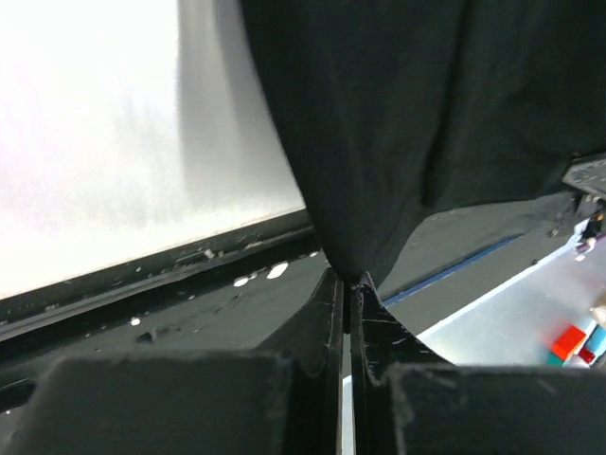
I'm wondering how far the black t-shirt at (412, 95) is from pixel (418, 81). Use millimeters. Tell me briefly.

As the crow flies, pixel (418, 81) to the black t-shirt at (412, 95) is 7 millimeters.

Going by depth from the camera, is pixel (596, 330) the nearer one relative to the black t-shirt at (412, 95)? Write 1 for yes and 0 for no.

0

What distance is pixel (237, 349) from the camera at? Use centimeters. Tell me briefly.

Pixel (237, 349) lies at roughly 20.8 centimeters from the camera.

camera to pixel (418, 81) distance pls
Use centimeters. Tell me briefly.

Seen from the camera, pixel (418, 81) lies at a depth of 18.4 centimeters.

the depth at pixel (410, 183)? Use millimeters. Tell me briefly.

The distance between the lens and pixel (410, 183) is 212 millimeters.

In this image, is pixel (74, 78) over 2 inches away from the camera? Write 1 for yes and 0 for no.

1

